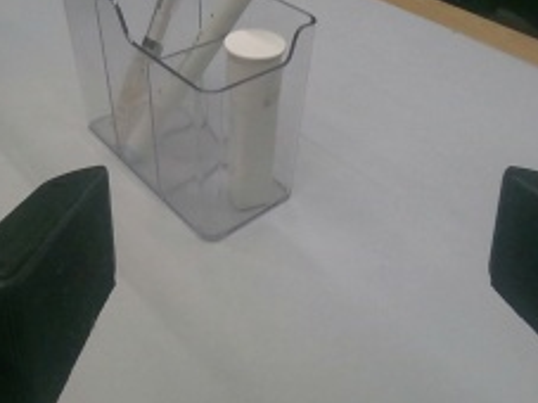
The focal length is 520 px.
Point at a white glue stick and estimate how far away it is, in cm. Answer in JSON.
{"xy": [254, 46], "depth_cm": 22.0}
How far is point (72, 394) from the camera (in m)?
0.192
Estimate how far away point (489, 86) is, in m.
0.385
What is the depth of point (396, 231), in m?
0.266
